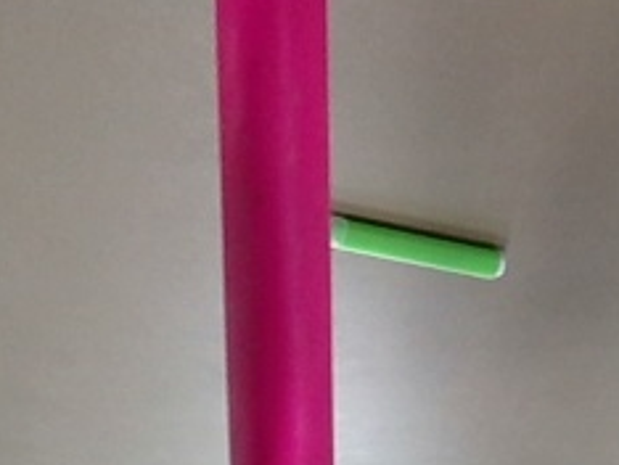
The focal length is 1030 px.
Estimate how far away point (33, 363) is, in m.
0.684
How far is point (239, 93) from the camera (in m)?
0.136
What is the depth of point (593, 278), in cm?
57.2
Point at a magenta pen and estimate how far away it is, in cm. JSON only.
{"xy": [273, 244], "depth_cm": 14.0}
